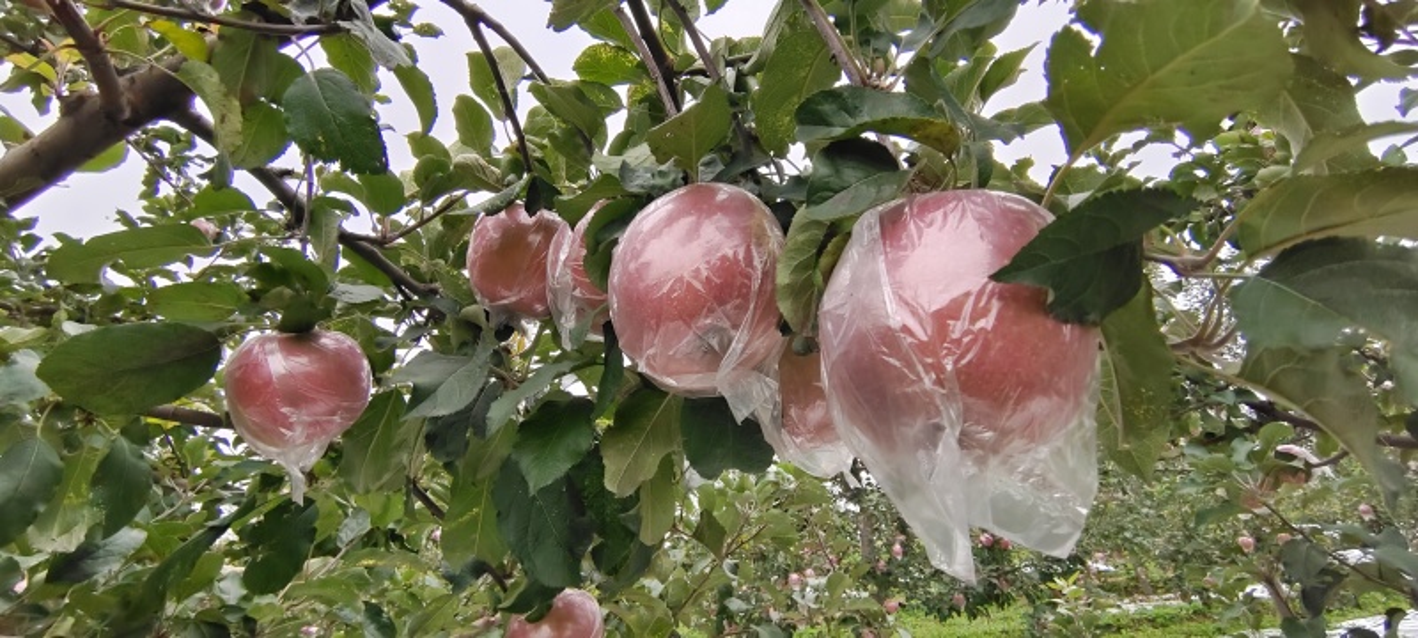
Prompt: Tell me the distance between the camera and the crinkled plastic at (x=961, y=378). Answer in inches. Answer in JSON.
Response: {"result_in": 13.6}

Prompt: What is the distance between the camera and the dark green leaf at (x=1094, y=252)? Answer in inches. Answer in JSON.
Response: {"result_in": 12.4}

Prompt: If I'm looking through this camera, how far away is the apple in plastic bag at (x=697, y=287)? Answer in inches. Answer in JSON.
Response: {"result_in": 16.7}

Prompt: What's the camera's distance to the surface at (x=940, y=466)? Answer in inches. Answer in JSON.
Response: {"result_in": 13.8}

